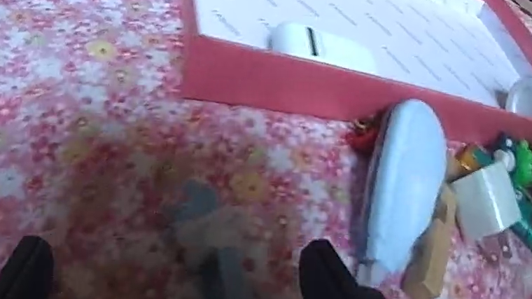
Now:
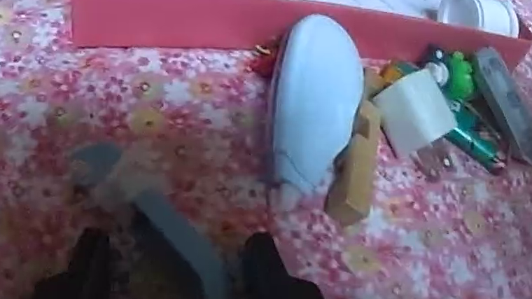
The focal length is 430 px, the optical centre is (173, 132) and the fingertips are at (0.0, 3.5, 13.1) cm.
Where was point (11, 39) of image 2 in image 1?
[116, 78]
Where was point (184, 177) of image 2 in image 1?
[284, 246]
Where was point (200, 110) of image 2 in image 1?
[300, 180]
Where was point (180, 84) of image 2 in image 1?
[283, 151]
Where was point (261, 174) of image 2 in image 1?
[351, 248]
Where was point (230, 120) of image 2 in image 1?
[327, 192]
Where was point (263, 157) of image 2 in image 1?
[355, 234]
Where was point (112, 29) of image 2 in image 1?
[223, 87]
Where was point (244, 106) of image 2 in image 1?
[339, 180]
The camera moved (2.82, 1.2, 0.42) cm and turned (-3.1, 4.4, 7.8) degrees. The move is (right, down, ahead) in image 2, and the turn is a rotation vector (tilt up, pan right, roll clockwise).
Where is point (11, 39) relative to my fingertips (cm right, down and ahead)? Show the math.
Match in image 1: (116, 78)
Lens distortion: too large to triangulate
Depth by eye: about 17.7 cm
Right of the camera: about -7.1 cm
Down from the camera: about -4.1 cm
From the fingertips = (right, down, depth) - fingertips = (-7.1, -4.1, 17.7) - (0.0, 3.5, 13.1) = (-7.1, -7.6, 4.6) cm
Would the fingertips close on that exact spot? no
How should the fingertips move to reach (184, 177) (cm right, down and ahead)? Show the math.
Match in image 1: (284, 246)
Lens distortion: small
Without the rotation = (284, 246) rotated by (3.1, -4.4, -7.8) degrees = (261, 206)
Disparity in x = 261 - 184 = 77 px
Pixels from centre = 261 - 173 = 88 px
Depth = (focal length * move right - pixels from centre * move ahead) / disparity = (430 * 2.82 - 88 * 0.42) / 77 = (1212.6 - 36.96) / 77 = 1175.64 / 77 = 15.3 cm
Right of the camera = (x - centre x) * depth / focal length = (184 - 173) * 15.3 / 430 = 0.4 cm
Down from the camera = (y - centre y) * depth / focal length = (177 - 132) * 15.3 / 430 = 1.6 cm
From the fingertips = (right, down, depth) - fingertips = (0.4, 1.6, 15.3) - (0.0, 3.5, 13.1) = (0.4, -1.9, 2.2) cm
Would the fingertips close on that exact spot? no
